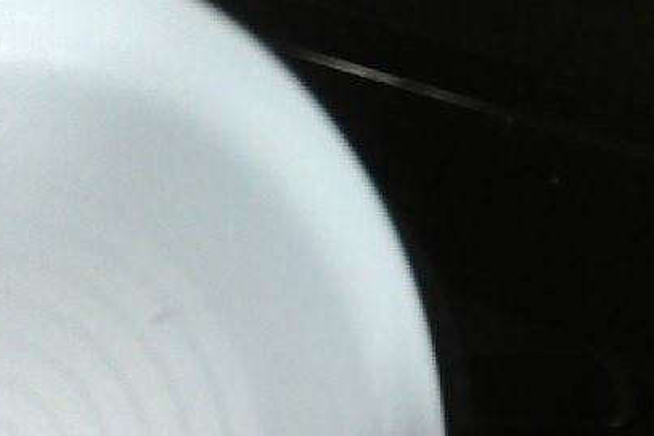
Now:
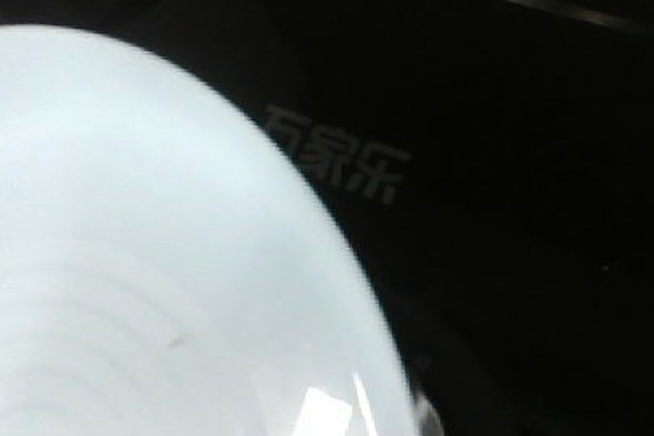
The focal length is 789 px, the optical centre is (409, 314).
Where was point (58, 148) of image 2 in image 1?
out of view
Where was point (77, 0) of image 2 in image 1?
out of view
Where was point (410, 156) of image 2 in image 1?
out of view
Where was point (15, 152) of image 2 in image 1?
out of view
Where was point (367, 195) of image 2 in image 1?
out of view
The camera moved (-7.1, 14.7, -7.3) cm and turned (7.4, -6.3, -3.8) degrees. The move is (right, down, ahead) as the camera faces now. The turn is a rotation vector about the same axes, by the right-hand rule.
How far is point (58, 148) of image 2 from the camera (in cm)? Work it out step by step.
Same point in image 1: out of view, so can't triangulate
Depth ≈ 14.0 cm
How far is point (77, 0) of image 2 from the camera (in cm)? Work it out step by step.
Same point in image 1: out of view, so can't triangulate
Depth ≈ 25.0 cm
